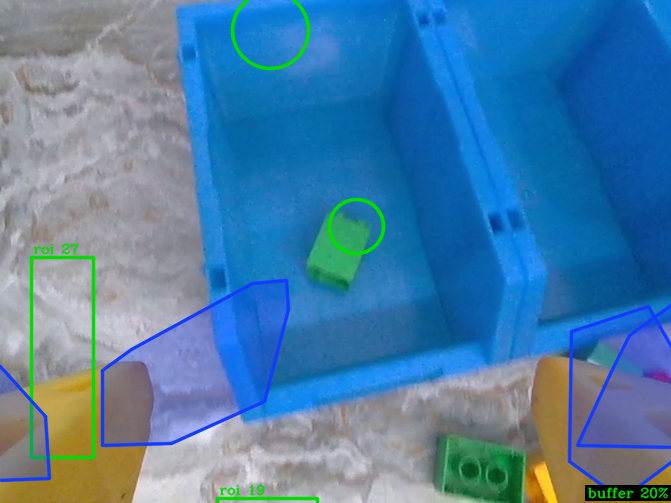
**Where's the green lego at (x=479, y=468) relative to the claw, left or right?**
right

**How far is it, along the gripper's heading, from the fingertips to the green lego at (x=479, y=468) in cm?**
about 12.4 centimeters

